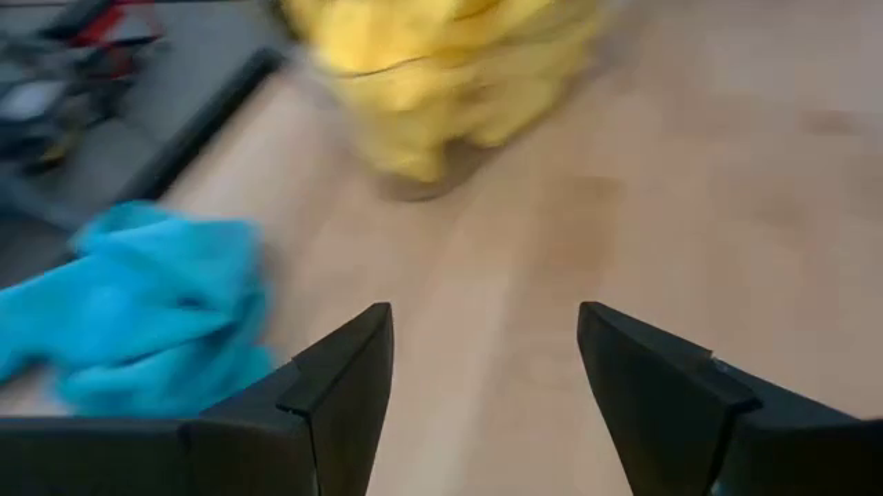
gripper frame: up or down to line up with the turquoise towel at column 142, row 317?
Move the gripper down.
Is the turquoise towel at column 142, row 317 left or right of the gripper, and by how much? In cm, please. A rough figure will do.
17 centimeters left.
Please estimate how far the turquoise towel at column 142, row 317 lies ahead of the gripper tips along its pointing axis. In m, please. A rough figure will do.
0.11 meters along the approach axis.
